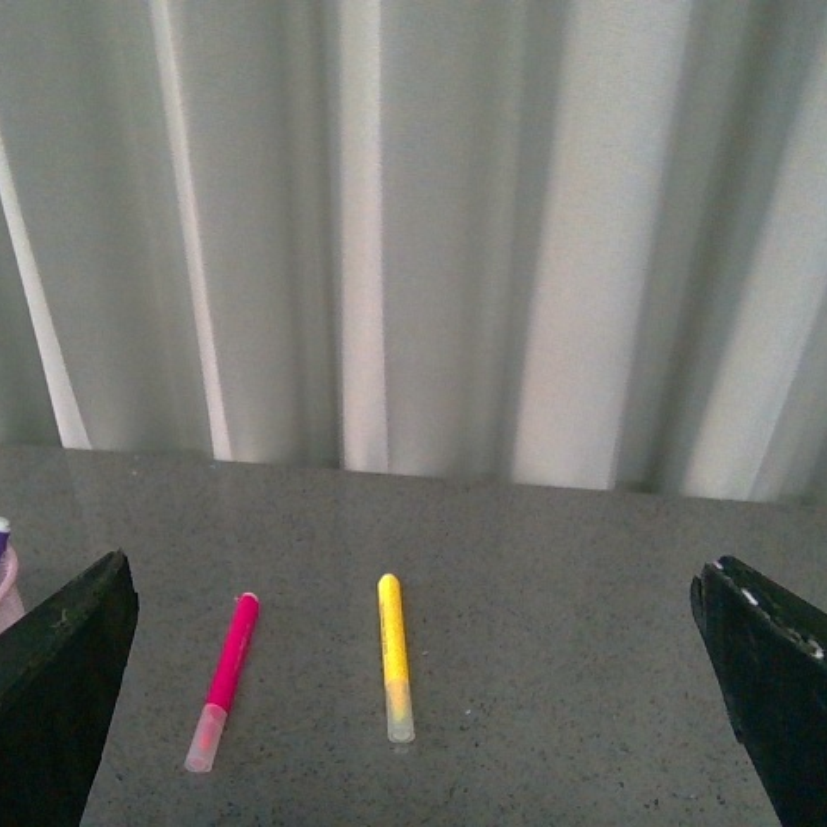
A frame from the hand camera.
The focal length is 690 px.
Q: in the end effector's frame, how should the end effector translate to align with the pink pen at (x=223, y=688)? Round it.
left 0.09 m, then down 0.29 m

fingertips to the pink pen at (x=223, y=688), forward component along the gripper's axis only? Round it.
0.21 m

